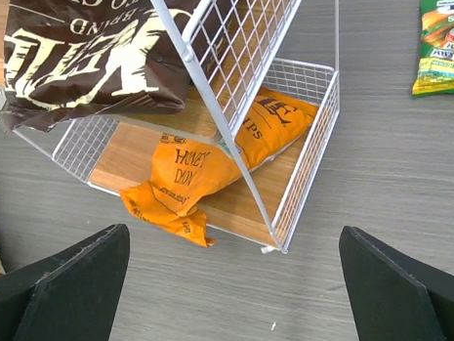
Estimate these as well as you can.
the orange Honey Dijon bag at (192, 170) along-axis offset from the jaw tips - 19 centimetres.
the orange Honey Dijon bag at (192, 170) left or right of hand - Left.
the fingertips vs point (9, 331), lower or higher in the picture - Higher.
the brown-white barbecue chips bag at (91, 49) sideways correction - 8 centimetres left.
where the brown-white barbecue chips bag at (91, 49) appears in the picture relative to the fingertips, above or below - Above.
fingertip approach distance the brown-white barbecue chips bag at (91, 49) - 10 centimetres.
